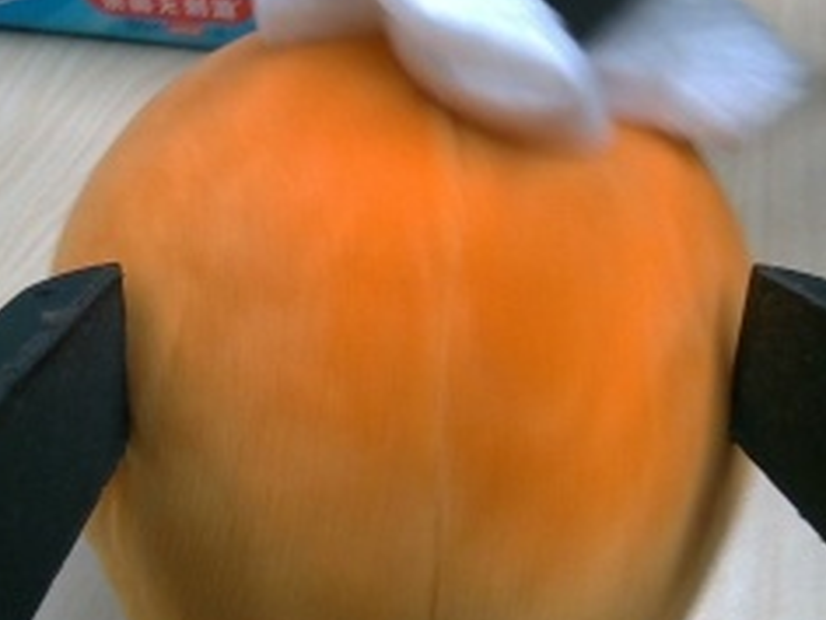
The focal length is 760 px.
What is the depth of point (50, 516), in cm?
7.0
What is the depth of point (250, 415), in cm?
7.9
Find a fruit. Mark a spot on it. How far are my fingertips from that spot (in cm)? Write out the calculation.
Where the fingertips would meet: pixel (428, 303), depth: about 11.4 cm
Fruit: pixel (411, 355), depth: about 8.2 cm
Ahead = object depth - fingertip depth = 8.2 - 11.4 = -3.2 cm
Right of the fingertips: about -0.5 cm
Down from the fingertips: about 0.4 cm
Total distance = sqrt(ahead^2 + right^2 + down^2) = sqrt((-3.2)^2 + (-0.5)^2 + 0.4^2) = 3.3 cm
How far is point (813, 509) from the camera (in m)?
0.080
